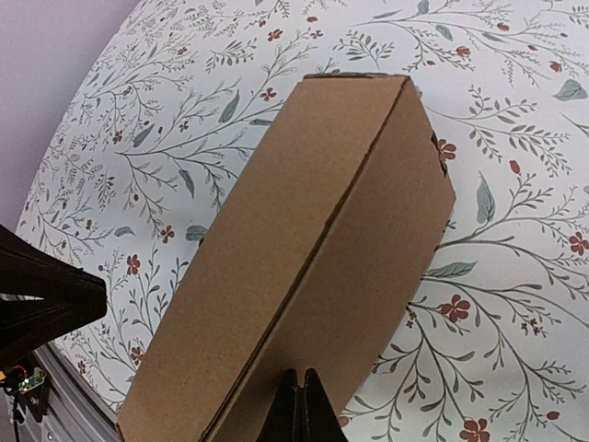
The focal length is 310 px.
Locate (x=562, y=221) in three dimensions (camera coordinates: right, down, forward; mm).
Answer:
(159, 1, 140)

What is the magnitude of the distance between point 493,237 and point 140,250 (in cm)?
26.3

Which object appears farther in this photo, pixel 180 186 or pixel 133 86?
pixel 133 86

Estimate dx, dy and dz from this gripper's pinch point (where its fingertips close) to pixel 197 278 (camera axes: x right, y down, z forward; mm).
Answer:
(-36, -32, 12)

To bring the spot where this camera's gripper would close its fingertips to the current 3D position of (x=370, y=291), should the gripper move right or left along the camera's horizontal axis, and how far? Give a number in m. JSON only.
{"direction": "right", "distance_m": 0.027}

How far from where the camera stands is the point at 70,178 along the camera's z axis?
0.337 meters

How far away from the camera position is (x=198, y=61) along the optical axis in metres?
0.300

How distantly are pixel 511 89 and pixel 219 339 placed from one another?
0.763 feet

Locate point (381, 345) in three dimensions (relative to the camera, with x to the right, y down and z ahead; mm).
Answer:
(43, 63, 145)

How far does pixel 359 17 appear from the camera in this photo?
240 millimetres

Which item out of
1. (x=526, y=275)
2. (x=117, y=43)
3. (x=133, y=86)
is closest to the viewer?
(x=526, y=275)

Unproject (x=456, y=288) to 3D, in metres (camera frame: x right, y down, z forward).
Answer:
(0.089, 0.038, 0.155)

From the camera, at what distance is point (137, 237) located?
0.252 meters

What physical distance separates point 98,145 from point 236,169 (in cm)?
22.5

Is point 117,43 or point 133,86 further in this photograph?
point 117,43

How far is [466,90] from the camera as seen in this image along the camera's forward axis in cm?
18.5

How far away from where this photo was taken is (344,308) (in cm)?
10.3

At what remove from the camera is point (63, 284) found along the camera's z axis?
0.312 feet

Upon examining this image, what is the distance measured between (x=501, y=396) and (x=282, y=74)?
0.279 m

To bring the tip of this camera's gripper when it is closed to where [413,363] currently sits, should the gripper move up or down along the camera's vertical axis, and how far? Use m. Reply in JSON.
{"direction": "down", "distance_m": 0.026}

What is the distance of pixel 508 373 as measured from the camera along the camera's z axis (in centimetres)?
12.9

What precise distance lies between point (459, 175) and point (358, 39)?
146mm

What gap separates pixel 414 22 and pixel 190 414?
0.298m

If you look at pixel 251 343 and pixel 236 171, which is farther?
pixel 236 171

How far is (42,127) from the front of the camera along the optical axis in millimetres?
412

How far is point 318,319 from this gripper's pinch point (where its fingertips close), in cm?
2.2

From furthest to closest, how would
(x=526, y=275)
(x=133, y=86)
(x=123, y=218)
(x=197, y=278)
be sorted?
(x=133, y=86) > (x=123, y=218) > (x=526, y=275) > (x=197, y=278)
